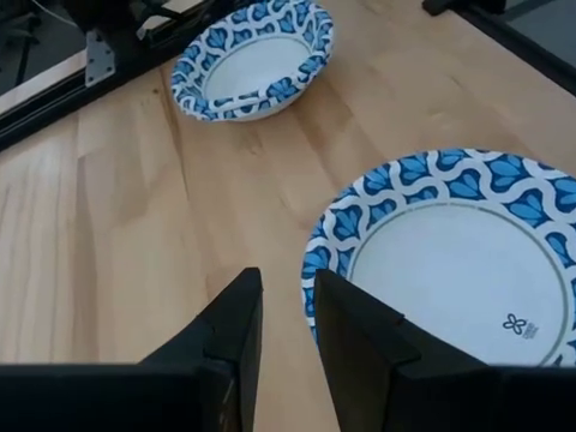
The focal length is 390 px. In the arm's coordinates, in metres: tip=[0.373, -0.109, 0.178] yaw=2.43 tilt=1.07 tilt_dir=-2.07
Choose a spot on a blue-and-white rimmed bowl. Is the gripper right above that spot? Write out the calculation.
Blue-and-white rimmed bowl: at (249, 65)
Spot straight below the gripper: (380, 419)
Error right in the image ≈ -0.078 m
Error up in the image ≈ 0.383 m
Image right, in the arm's axes = (cos(yaw), sin(yaw)) = (cos(2.43), sin(2.43)) = (-0.757, 0.653)
Image up, in the arm's axes = (-sin(yaw), cos(yaw)) = (-0.653, -0.757)
Move = error right × image right + error up × image up = -0.078 × (-0.757, 0.653) + 0.383 × (-0.653, -0.757) = (-0.191, -0.341) m
Goal = tip + move = (0.373, -0.109) + (-0.191, -0.341) = (0.182, -0.450) m
Distance to move = √((-0.191)² + (-0.341)²) = 0.391 m
Lined up (within 0.02 m)? 0.391 ≥ 0.02, so no
